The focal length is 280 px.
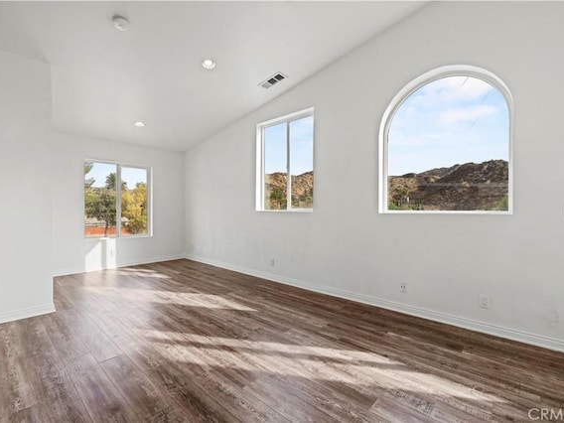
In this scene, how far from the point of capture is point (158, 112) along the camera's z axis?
15.0ft

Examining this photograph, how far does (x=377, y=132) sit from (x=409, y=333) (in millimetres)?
2236

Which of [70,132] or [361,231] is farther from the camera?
[70,132]

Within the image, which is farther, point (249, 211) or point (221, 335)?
point (249, 211)

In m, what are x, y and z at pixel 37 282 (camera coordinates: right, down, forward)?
(-2.72, 0.79, 3.10)

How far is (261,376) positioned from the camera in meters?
1.96

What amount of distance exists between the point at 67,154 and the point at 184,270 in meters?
2.91

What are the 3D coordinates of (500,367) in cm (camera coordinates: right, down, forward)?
(162, 116, 208)

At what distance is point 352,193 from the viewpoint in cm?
362

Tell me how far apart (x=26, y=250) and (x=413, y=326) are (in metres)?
4.16

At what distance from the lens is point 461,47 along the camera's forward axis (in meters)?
2.83

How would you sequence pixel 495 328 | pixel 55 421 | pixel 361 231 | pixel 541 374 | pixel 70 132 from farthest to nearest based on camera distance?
1. pixel 70 132
2. pixel 361 231
3. pixel 495 328
4. pixel 541 374
5. pixel 55 421

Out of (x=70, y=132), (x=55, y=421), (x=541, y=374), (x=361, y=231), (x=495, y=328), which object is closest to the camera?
(x=55, y=421)

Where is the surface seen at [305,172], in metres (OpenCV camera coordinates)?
(0.36, -0.60, 4.28)

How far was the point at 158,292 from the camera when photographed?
3.90 m

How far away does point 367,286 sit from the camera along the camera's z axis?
137 inches

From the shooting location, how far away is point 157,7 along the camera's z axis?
260 cm

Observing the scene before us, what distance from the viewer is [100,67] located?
3.30 metres

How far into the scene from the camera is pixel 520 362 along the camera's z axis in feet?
7.04

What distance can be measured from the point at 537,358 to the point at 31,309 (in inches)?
190

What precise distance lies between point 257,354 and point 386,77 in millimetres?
3291

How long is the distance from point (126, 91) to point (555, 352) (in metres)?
5.47

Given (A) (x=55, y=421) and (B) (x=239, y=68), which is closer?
(A) (x=55, y=421)
